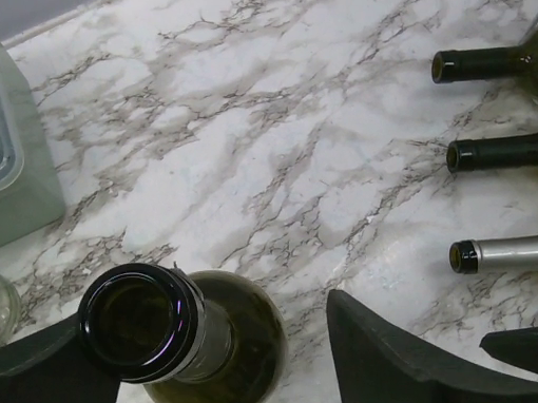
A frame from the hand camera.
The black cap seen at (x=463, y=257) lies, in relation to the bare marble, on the right side of it in the image.
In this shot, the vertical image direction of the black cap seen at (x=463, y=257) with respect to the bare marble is down.
